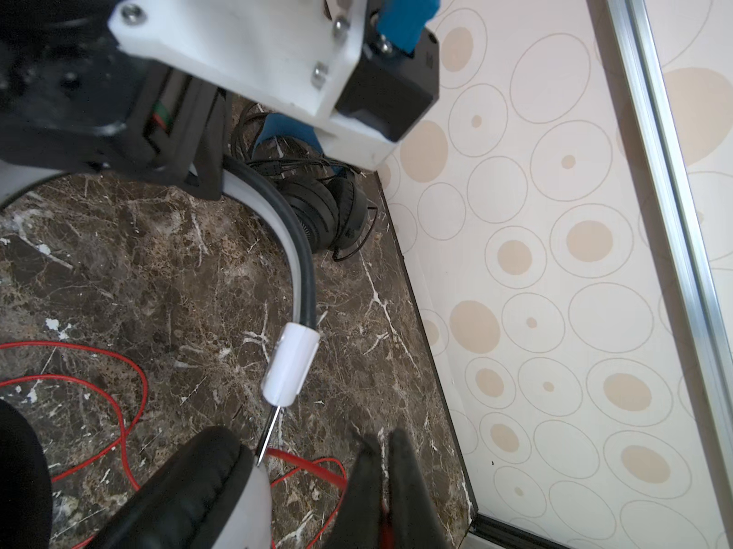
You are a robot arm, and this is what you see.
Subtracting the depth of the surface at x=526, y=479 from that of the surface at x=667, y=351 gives -0.200m.
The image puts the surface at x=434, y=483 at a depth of 0.584m.
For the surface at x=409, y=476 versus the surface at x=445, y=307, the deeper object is the surface at x=445, y=307.
